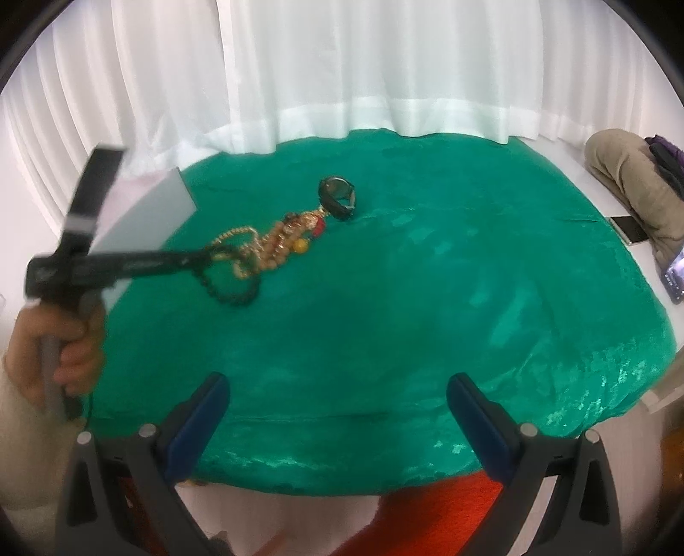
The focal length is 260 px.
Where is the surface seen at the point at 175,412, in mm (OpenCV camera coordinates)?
(-56, 41, 72)

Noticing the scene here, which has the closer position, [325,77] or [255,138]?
[325,77]

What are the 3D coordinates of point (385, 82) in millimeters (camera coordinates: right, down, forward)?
(110, -481, 442)

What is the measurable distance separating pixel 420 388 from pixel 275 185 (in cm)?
40.3

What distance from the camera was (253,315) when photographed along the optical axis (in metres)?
0.261

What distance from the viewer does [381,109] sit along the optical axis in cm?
50.8

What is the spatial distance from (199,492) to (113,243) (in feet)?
2.756

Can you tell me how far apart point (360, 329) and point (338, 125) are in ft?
1.666

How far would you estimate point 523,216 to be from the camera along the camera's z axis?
0.296 m

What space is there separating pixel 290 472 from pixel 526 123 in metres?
0.892

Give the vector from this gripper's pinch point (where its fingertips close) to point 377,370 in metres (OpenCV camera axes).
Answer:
(0.031, 0.023, 0.073)

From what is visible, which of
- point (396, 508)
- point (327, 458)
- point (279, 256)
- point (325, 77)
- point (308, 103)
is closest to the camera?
point (327, 458)

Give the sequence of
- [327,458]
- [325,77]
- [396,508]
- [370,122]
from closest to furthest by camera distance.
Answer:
[327,458], [396,508], [325,77], [370,122]

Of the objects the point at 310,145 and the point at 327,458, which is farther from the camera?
the point at 310,145

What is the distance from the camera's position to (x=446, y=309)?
8.96 inches

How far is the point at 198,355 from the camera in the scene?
0.239 metres

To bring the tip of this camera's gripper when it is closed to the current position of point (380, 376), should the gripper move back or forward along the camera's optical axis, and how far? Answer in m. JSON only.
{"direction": "forward", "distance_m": 0.069}

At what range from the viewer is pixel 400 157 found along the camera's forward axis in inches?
17.04

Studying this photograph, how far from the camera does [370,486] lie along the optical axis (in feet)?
0.502

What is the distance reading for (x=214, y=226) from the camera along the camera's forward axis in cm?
38.7

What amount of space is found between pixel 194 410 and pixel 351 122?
2.127 ft

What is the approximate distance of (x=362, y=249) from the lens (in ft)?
0.965

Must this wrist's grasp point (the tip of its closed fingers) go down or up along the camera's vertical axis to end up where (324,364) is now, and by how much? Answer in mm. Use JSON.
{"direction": "down", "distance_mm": 21}

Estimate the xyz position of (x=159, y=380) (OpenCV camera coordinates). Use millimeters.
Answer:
(-191, 91, 225)

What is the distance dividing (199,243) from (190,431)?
1.184 feet

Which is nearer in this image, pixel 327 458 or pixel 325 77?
pixel 327 458

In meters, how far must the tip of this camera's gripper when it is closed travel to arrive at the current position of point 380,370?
0.084
